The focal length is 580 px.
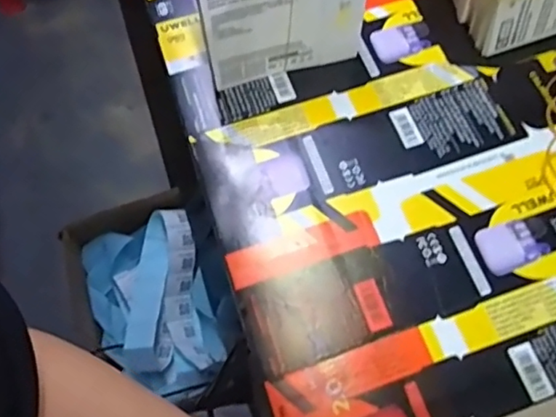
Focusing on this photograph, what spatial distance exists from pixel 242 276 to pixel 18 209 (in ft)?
3.390

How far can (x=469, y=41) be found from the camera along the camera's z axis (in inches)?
17.50

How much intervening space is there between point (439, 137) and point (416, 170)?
1.24 inches

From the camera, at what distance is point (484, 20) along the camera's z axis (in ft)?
1.366

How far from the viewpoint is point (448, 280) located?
1.236 feet

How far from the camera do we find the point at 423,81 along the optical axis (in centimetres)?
43.2

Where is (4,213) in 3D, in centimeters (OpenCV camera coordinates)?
(-59.3, 0.9, 125.9)

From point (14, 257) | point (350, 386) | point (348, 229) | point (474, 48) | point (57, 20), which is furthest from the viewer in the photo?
point (57, 20)

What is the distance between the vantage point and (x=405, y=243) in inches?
15.19

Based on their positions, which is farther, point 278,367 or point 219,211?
point 219,211

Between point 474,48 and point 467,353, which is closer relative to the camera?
point 467,353

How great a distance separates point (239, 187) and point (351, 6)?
148 mm

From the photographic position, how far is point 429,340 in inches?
14.28

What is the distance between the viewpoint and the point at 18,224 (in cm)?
124.6

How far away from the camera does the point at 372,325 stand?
368 mm

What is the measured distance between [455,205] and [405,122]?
2.77 inches

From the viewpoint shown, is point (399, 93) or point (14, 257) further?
point (14, 257)

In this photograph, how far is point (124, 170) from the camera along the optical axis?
121.5cm

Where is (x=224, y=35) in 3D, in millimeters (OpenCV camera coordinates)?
(-35, -115, 374)

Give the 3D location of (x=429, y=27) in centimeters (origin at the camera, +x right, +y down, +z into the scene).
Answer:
(12.2, -14.4, 45.0)

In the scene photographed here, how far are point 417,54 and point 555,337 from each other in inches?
8.74

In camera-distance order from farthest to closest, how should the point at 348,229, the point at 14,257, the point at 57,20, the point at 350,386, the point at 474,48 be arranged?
1. the point at 57,20
2. the point at 14,257
3. the point at 474,48
4. the point at 348,229
5. the point at 350,386

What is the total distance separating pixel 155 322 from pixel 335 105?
0.454 meters
